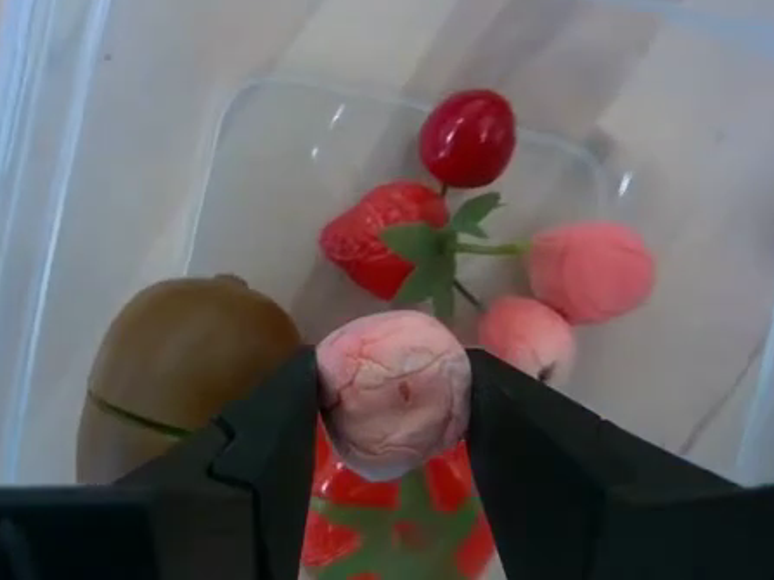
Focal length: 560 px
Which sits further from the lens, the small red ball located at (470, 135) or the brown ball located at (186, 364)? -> small red ball
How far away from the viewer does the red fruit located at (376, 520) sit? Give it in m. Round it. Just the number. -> 0.13
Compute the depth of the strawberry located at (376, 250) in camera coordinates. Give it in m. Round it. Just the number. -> 0.15
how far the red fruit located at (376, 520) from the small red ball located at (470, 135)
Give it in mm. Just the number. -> 99
